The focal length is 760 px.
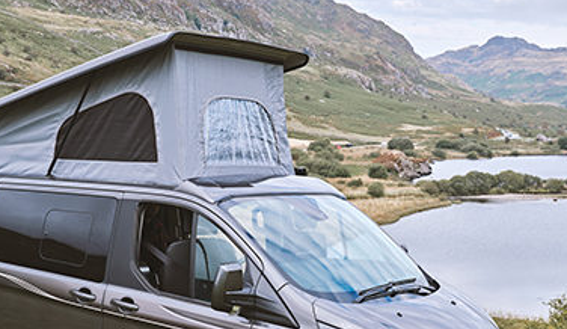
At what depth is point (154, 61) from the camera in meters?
7.17

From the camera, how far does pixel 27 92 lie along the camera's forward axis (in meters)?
7.50

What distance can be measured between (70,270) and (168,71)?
1.98 m

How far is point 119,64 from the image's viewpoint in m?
7.25

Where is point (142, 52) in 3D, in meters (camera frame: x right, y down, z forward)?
(-1.24, -0.99, 6.97)

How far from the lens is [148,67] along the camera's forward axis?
284 inches

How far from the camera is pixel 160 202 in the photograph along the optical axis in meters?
6.27

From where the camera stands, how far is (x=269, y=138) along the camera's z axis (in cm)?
811

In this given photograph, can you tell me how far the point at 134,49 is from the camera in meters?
6.95

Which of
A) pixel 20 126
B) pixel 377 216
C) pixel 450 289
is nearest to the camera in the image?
pixel 450 289

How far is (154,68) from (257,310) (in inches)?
108

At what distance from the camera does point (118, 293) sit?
19.9 feet

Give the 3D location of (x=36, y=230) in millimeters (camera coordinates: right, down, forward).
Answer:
(-2128, 575, 6758)

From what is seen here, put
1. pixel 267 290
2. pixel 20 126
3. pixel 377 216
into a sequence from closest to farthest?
1. pixel 267 290
2. pixel 20 126
3. pixel 377 216

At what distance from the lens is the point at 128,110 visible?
7.23m

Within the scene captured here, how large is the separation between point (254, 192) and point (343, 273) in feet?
3.43

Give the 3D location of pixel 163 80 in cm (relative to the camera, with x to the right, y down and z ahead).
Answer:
(-108, -75, 709)

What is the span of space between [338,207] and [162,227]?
1.59 meters

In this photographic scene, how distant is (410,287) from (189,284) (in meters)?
1.78

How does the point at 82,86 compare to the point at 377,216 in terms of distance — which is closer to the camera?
the point at 82,86

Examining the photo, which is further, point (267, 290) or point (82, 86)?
point (82, 86)

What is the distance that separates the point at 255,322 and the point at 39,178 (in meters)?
2.79

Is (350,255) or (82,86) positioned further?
(82,86)
